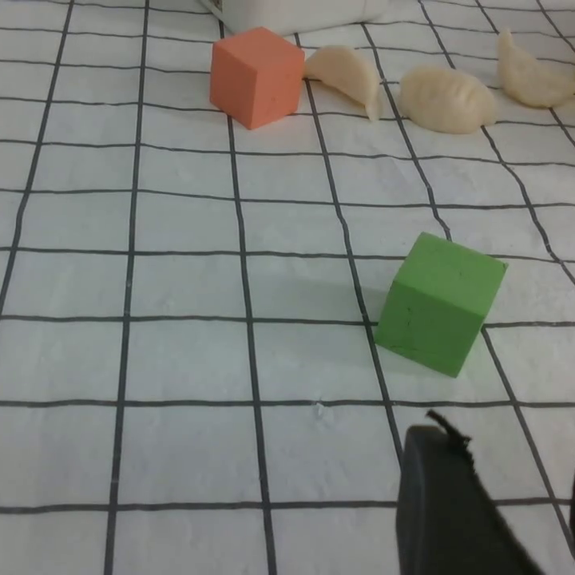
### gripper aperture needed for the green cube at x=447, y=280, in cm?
Looks like 3.4 cm.

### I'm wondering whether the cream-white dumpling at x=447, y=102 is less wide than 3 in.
Yep.

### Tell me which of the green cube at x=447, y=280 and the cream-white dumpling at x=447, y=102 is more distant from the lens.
The cream-white dumpling is further.

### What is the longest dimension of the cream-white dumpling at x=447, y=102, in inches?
Somewhere around 2.1 in.

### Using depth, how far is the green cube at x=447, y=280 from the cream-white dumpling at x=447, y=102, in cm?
17.6 cm

